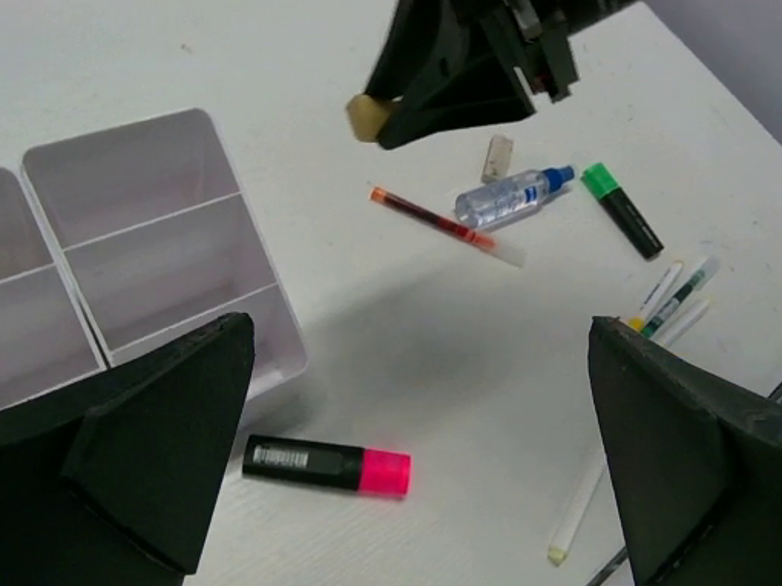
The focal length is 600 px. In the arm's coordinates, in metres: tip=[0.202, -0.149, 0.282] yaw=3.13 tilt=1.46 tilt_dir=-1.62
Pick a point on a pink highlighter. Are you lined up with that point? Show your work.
Pink highlighter: pixel (305, 462)
Where the gripper would land if lowered vertically: (284, 516)
Offset right in the image ≈ 0.007 m
Offset up in the image ≈ 0.030 m
Image right, in the arm's axes = (cos(yaw), sin(yaw)) = (cos(3.13), sin(3.13)) = (-1.000, 0.012)
Image up, in the arm's axes = (-sin(yaw), cos(yaw)) = (-0.012, -1.000)
Move = offset right × image right + offset up × image up = 0.007 × (-1.000, 0.012) + 0.030 × (-0.012, -1.000) = (-0.007, -0.030) m
New position = tip + move = (0.202, -0.149) + (-0.007, -0.030) = (0.195, -0.179) m
Length of the move = √((-0.007)² + (-0.030)²) = 0.031 m
Lined up (within 0.02 m)? 0.031 ≥ 0.02, so no
